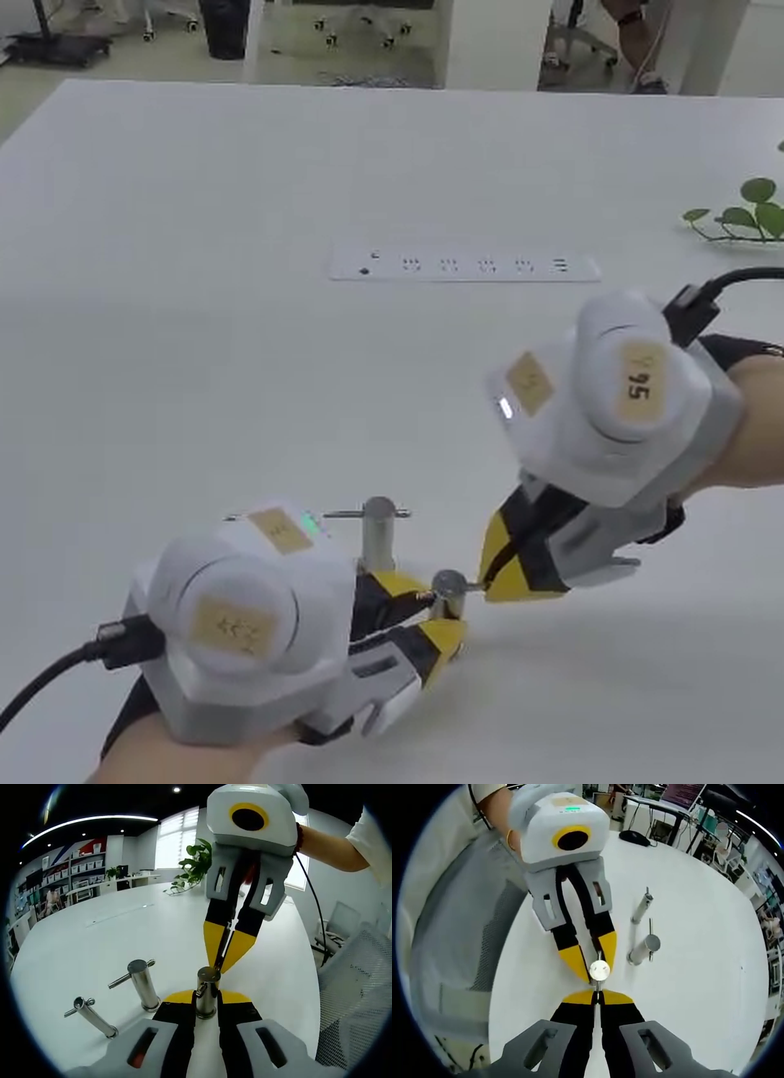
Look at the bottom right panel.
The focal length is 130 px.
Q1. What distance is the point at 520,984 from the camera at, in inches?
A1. Approx. 6.4 inches.

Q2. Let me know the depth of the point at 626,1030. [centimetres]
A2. Approx. 5.0 centimetres.

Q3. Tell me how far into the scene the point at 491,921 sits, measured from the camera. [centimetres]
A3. Approx. 20.1 centimetres.

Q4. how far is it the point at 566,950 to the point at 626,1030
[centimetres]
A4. Approx. 8.9 centimetres.

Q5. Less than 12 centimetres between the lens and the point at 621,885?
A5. No.

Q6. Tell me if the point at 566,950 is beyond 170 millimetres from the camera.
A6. No.

